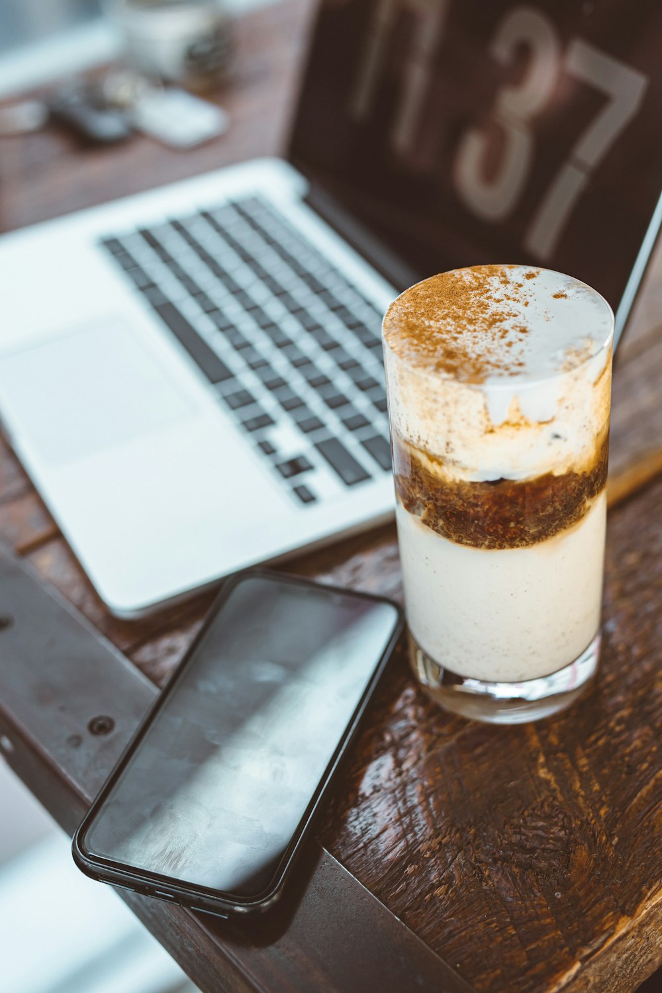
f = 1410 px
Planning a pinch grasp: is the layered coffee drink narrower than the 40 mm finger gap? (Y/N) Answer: N
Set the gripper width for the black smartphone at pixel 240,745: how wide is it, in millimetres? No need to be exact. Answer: 58
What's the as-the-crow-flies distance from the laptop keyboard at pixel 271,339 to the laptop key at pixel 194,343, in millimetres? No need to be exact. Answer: 34
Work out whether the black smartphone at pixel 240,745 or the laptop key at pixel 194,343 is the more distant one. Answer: laptop key
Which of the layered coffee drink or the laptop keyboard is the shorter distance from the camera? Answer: layered coffee drink
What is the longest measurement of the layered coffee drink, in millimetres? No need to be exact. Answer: 126
